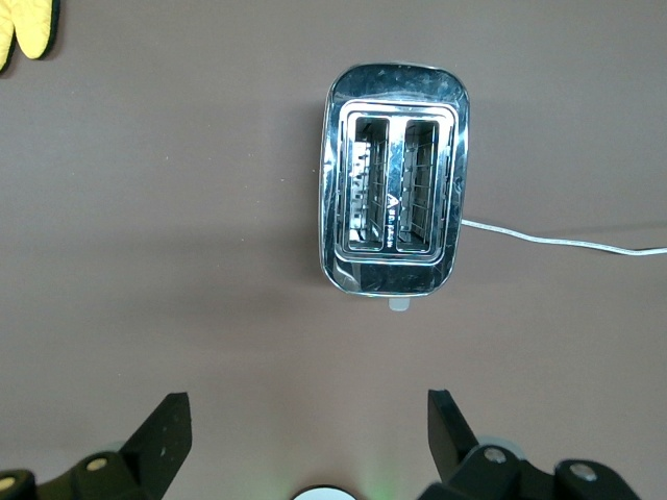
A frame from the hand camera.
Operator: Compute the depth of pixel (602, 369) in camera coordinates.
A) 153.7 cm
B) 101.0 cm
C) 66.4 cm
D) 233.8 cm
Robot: C
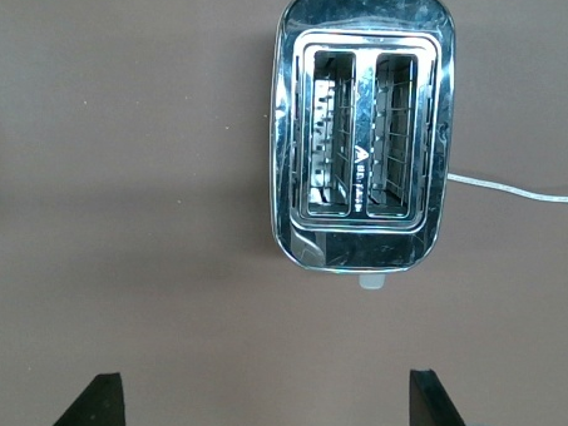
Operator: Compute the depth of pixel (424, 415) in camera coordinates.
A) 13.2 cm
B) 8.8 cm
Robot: A
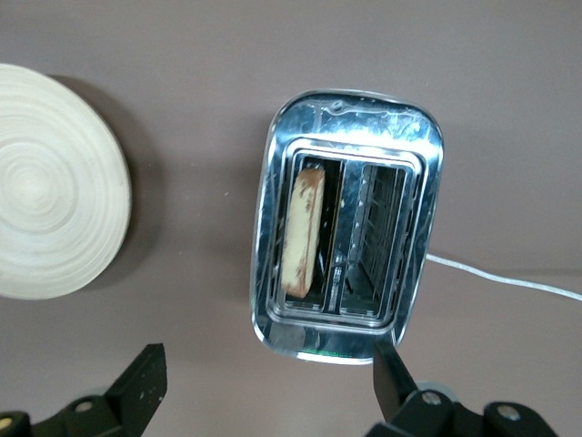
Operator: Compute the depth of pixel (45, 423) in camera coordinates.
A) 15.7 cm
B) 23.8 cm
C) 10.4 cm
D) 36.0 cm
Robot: C
